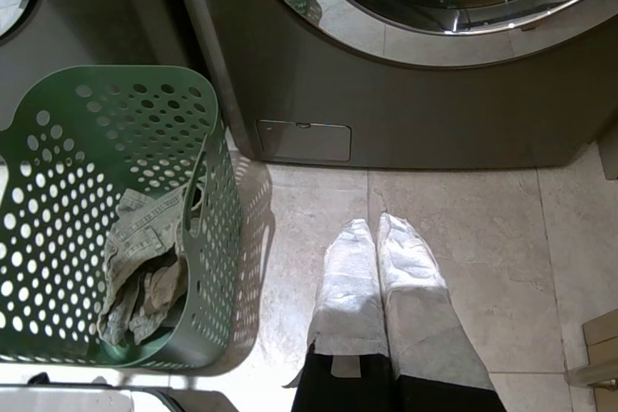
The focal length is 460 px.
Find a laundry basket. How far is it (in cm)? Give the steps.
Position in the image: (113, 130)
Opposite edges: (79, 363), (93, 66)
Span in the image = √((93 - 79)² + (363 - 66)²) = 297 px
Real span ≈ 46.1 cm
Depth = focal length × real span / span in the image = 460 × 46.1 / 297 = 71.4 cm
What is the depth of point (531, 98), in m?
0.721
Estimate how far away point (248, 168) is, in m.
0.946
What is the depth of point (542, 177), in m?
0.934
